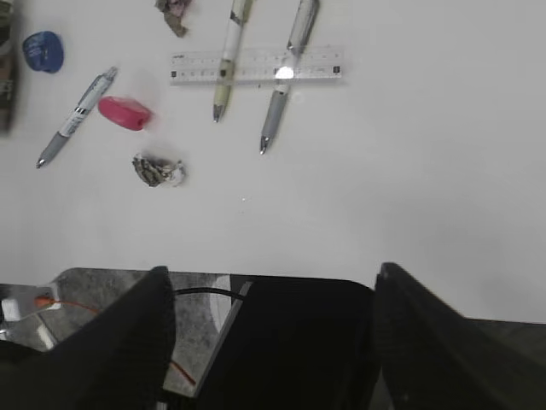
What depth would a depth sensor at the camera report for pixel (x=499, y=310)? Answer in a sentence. The camera is 31.1 centimetres from pixel (x=499, y=310).
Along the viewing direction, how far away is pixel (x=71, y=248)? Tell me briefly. Around 46.6 centimetres.
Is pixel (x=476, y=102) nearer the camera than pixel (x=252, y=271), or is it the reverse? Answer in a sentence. Pixel (x=476, y=102) sits closer.
